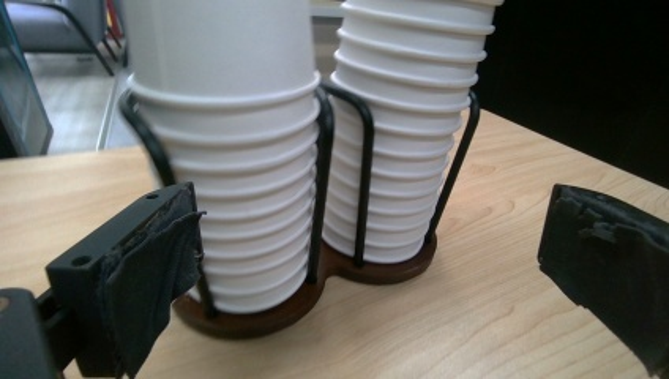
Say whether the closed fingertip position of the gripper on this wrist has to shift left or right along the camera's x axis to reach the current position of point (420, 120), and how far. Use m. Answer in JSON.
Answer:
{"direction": "right", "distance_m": 0.038}

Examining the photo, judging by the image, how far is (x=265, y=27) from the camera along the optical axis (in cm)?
12.9

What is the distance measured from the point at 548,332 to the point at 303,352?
15.9 centimetres

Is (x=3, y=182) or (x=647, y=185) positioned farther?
(x=647, y=185)

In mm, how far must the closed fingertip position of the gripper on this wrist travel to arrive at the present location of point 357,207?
110

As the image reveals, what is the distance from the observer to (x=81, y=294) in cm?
5.7

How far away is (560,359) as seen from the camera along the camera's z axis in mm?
206

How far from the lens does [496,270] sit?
0.27m

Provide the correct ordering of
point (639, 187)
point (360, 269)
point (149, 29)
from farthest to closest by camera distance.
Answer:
point (639, 187) > point (360, 269) > point (149, 29)

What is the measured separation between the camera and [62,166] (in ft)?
1.14

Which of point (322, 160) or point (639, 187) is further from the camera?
point (639, 187)

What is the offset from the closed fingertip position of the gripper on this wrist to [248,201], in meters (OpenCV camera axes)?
(-0.049, -0.002, 0.045)

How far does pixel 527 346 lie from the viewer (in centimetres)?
21.2

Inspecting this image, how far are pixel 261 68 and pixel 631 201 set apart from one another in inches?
17.38

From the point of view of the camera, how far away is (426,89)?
180 millimetres

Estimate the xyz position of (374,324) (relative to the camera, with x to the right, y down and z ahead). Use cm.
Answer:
(2.6, 8.6, 21.7)

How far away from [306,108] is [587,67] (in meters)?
1.22

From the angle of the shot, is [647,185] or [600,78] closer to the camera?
[647,185]

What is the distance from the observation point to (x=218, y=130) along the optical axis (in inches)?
5.38

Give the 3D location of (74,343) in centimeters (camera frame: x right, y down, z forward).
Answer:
(-4.5, 2.7, 5.9)

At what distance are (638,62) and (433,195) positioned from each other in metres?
1.09

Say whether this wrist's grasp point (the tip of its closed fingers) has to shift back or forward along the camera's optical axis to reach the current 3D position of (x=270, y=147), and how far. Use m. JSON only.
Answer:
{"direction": "forward", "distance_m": 0.035}

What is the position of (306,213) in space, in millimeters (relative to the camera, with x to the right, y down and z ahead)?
(-16, 14, 196)

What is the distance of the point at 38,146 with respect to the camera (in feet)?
4.70

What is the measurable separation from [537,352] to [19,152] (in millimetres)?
1592

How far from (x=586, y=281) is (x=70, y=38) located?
3.32m

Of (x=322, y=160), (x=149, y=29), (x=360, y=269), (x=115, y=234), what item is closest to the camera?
(x=115, y=234)
